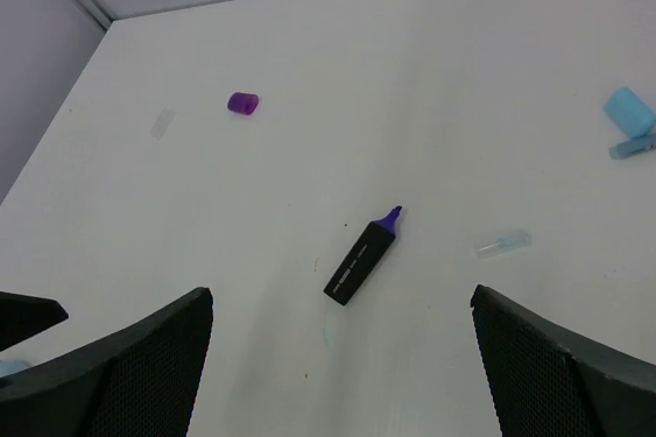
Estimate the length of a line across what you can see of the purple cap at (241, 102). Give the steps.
Physical span ≈ 3.7 cm
Endpoints: (228, 100), (257, 106)
Span in the image = sqrt((257 - 228)^2 + (106 - 100)^2) = 30 px
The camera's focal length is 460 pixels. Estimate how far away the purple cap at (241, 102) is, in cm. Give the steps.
Depth = focal length * physical span / span in the image = 460 * 3.7 / 30 = 56.7 cm
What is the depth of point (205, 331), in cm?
14.3
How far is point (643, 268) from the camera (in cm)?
31.6
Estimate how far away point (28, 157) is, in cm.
72.4
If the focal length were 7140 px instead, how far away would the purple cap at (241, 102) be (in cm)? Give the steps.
Depth = focal length * physical span / span in the image = 7140 * 3.7 / 30 = 880.6 cm
